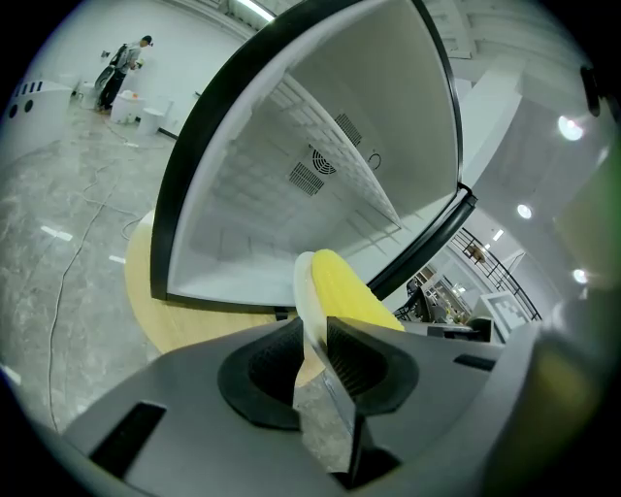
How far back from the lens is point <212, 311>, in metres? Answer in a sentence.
Seen from the camera, point <212, 311> lies at a depth of 0.204 meters.

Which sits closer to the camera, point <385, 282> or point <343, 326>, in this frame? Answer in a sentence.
Of point <385, 282> and point <343, 326>, the camera is closer to point <343, 326>.

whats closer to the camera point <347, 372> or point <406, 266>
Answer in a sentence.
Between point <406, 266> and point <347, 372>, the nearer to the camera turns out to be point <347, 372>.

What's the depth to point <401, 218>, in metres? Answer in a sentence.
Judging by eye, point <401, 218> is 0.327 meters from the camera.

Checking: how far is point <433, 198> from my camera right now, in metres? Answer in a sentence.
The camera is separated from point <433, 198> by 0.280 meters.

